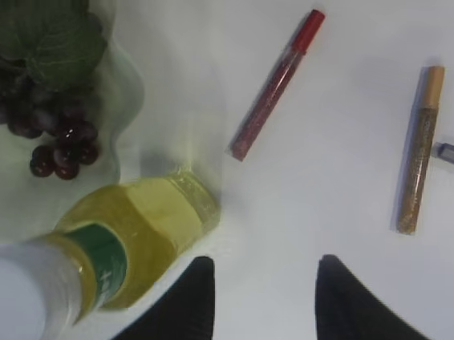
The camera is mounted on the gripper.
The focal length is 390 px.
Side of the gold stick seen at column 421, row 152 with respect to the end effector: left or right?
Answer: right
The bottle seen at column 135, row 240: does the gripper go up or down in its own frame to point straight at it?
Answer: down
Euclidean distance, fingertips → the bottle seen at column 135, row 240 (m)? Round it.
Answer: around 0.10 meters
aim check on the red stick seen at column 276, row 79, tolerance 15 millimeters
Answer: no
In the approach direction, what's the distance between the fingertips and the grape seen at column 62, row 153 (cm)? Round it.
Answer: around 19 centimeters
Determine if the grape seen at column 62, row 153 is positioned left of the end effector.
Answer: yes
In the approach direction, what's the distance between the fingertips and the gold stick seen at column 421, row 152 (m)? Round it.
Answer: around 0.19 meters
